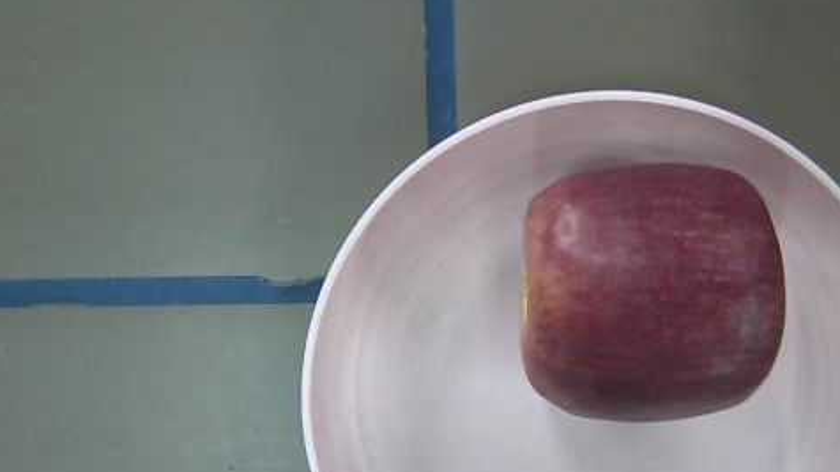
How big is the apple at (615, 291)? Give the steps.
Actual size ≈ 6.5 cm
Edge pixels: (524, 291), (784, 291)
Size in pixels = 784 - 524 = 260 px
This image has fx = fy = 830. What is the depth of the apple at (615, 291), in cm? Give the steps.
Depth = focal length * actual size / size in pixels = 830 * 6.5 / 260 = 20.8 cm
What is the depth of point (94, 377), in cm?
28.6
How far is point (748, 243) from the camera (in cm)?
20.3
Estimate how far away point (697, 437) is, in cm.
28.6
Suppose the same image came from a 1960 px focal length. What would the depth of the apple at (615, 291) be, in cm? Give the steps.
Depth = focal length * actual size / size in pixels = 1960 * 6.5 / 260 = 49.0 cm
